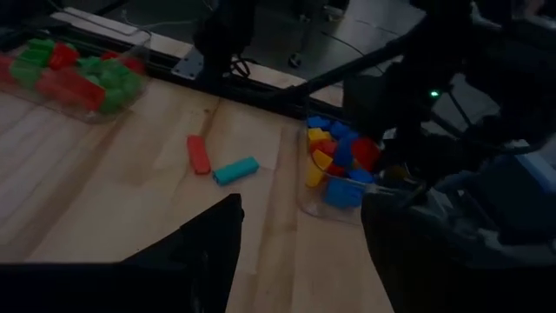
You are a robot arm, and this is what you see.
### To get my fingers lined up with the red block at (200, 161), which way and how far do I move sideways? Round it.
My estimate is 0.14 m to the left.

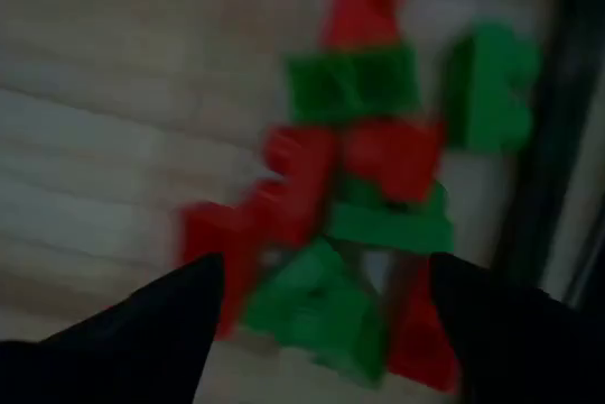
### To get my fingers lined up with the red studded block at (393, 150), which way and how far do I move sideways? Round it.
My estimate is 0.04 m to the right.

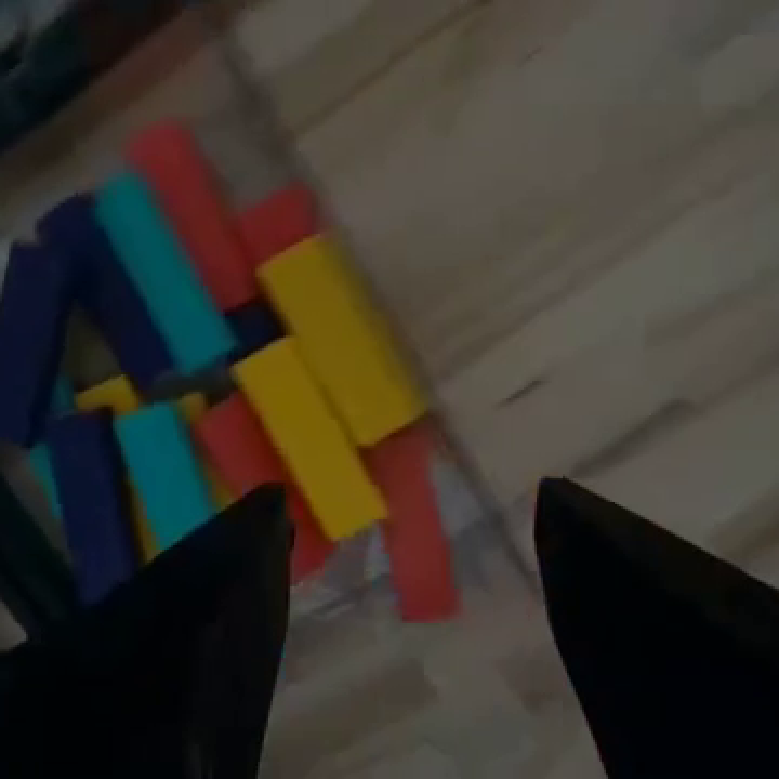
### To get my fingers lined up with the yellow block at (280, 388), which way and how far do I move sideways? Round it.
My estimate is 0.04 m to the left.

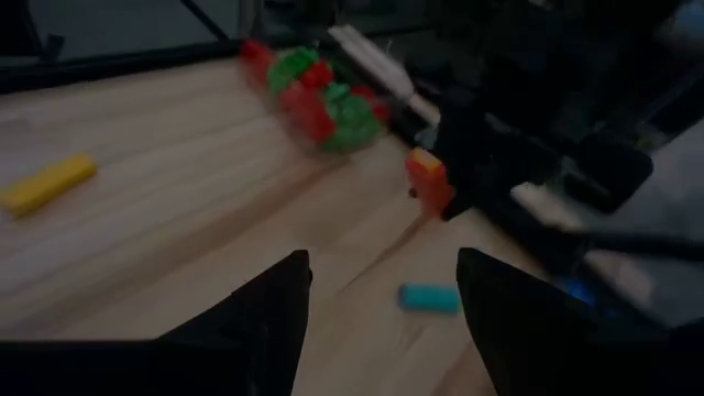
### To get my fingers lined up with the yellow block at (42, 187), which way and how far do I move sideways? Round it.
My estimate is 0.29 m to the left.

